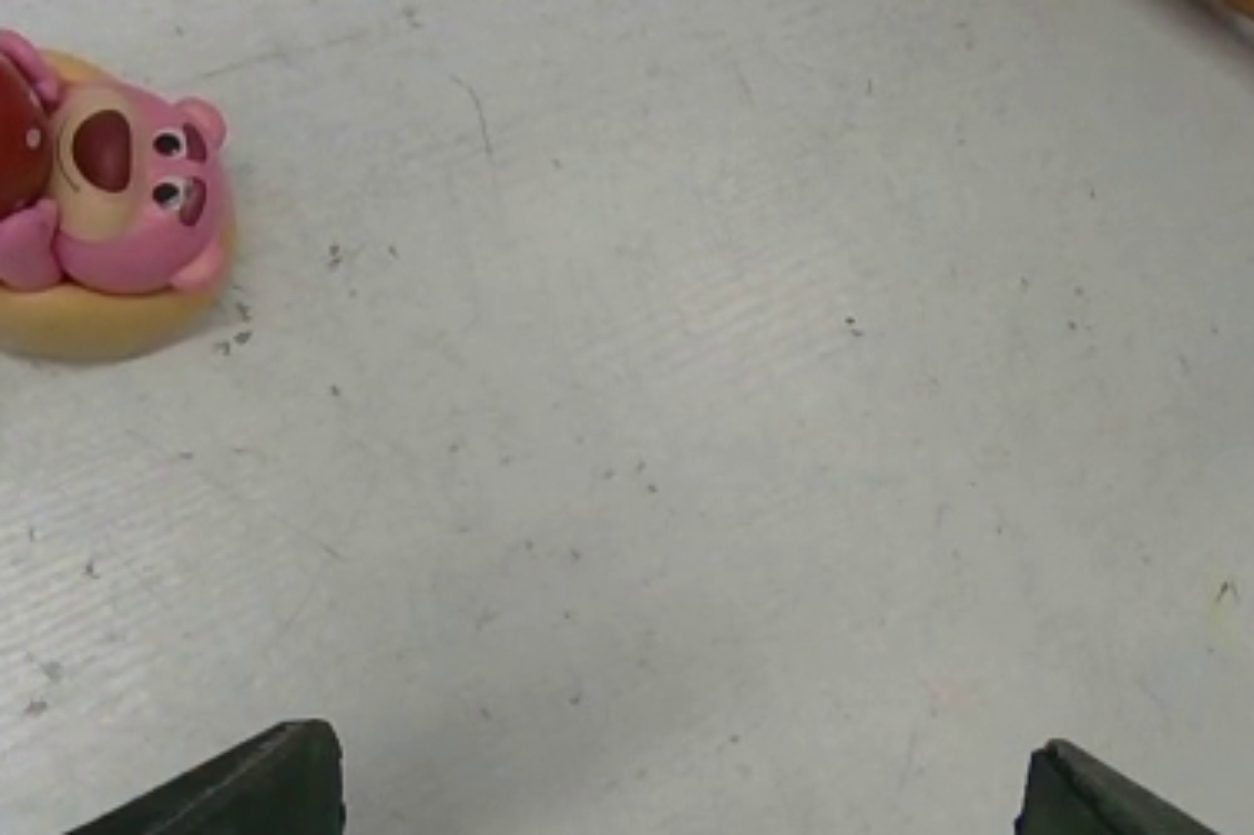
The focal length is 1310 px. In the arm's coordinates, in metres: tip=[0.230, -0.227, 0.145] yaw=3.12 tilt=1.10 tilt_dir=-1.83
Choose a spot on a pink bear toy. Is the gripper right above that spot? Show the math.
Pink bear toy: pixel (131, 217)
Where the gripper would land: (427, 789)
Offset right in the picture ≈ -0.064 m
Offset up in the picture ≈ 0.094 m
Picture right, in the arm's axes = (cos(yaw), sin(yaw)) = (cos(3.12), sin(3.12)) = (-1.000, 0.022)
Picture up, in the arm's axes = (-sin(yaw), cos(yaw)) = (-0.022, -1.000)
Move = offset right × picture right + offset up × picture up = -0.064 × (-1.000, 0.022) + 0.094 × (-0.022, -1.000) = (0.062, -0.095) m
Target = tip + move = (0.230, -0.227) + (0.062, -0.095) = (0.292, -0.322) m
Distance to move = √(0.062² + (-0.095)²) = 0.113 m
Lined up (within 0.02 m)? 0.113 ≥ 0.02, so no
